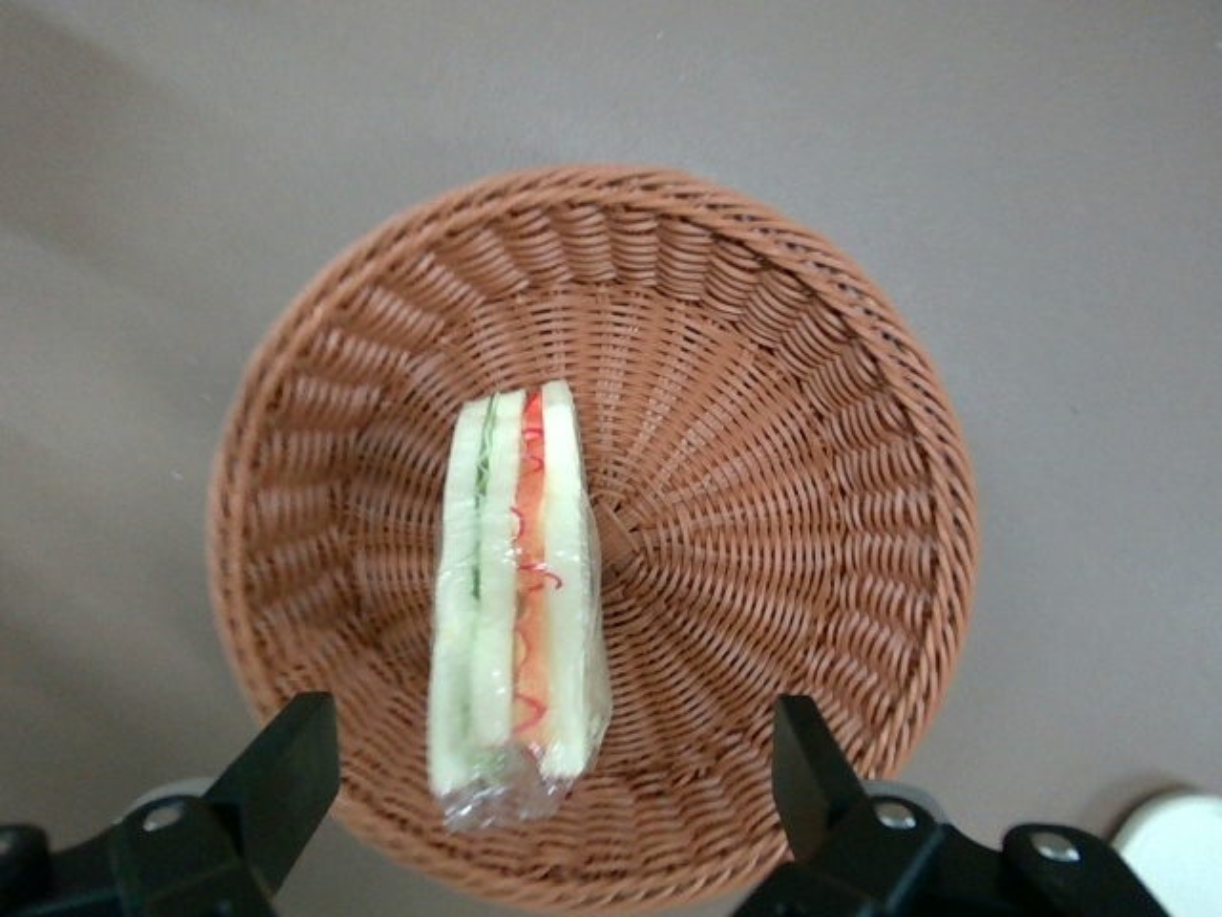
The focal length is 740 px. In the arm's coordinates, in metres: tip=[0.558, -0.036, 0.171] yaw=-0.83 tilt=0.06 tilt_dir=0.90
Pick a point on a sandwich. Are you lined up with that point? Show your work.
Sandwich: pixel (514, 593)
Going straight down, the gripper lands at: (580, 603)
Error right in the picture: about -0.021 m
Error up in the picture: about 0.004 m
Picture right, in the arm's axes = (cos(yaw), sin(yaw)) = (cos(-0.83), sin(-0.83)) = (0.675, -0.738)
Picture up, in the arm's axes = (-sin(yaw), cos(yaw)) = (0.738, 0.675)
Move = error right * picture right + error up * picture up = -0.021 * (0.675, -0.738) + 0.004 * (0.738, 0.675) = (-0.011, 0.018) m
New position = tip + move = (0.558, -0.036) + (-0.011, 0.018) = (0.547, -0.018) m
Distance to move = sqrt((-0.011)^2 + 0.018^2) = 0.021 m
Lined up (within 0.02 m)? 0.021 >= 0.02, so no
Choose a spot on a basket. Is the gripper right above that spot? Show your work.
Basket: pixel (898, 461)
Going straight down, the gripper lands at: (580, 603)
Error right in the picture: about 0.123 m
Error up in the picture: about 0.039 m
Picture right, in the arm's axes = (cos(yaw), sin(yaw)) = (cos(-0.83), sin(-0.83)) = (0.675, -0.738)
Picture up, in the arm's axes = (-sin(yaw), cos(yaw)) = (0.738, 0.675)
Move = error right * picture right + error up * picture up = 0.123 * (0.675, -0.738) + 0.039 * (0.738, 0.675) = (0.112, -0.064) m
New position = tip + move = (0.558, -0.036) + (0.112, -0.064) = (0.670, -0.100) m
Distance to move = sqrt(0.112^2 + (-0.064)^2) = 0.129 m
Lined up (within 0.02 m)? 0.129 >= 0.02, so no
